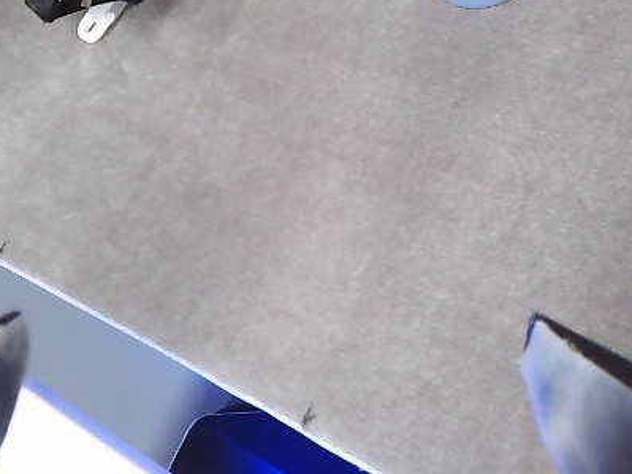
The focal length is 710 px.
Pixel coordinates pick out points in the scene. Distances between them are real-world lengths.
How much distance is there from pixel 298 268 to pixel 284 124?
8.0 cm

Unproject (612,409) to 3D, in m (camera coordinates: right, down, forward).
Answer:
(0.042, 0.025, 0.107)

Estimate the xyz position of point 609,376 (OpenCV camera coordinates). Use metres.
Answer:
(0.043, 0.020, 0.109)

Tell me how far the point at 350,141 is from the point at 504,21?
94 millimetres

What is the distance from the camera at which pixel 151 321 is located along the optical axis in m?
0.372

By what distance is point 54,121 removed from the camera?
434 millimetres

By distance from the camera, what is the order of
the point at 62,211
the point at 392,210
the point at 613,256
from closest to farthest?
the point at 613,256, the point at 392,210, the point at 62,211

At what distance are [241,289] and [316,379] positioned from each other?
0.060 metres

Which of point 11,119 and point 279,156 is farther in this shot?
point 11,119

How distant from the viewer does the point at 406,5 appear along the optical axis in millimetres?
369

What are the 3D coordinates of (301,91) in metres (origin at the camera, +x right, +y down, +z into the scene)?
(-0.008, -0.078, 0.378)

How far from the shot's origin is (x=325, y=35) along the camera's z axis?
38.2 centimetres

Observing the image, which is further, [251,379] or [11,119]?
[11,119]

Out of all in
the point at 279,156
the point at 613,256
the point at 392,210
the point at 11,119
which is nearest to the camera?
the point at 613,256

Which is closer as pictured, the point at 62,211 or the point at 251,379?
the point at 251,379

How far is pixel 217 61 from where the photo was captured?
1.318 feet

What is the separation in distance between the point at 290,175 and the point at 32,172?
6.80 inches

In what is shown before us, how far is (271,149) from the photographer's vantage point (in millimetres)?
374

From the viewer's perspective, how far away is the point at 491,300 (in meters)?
0.316

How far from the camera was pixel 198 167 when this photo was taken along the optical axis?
387 mm

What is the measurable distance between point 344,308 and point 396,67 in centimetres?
12.6

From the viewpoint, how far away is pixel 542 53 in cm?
33.7

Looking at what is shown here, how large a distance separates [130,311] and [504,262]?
0.631 ft
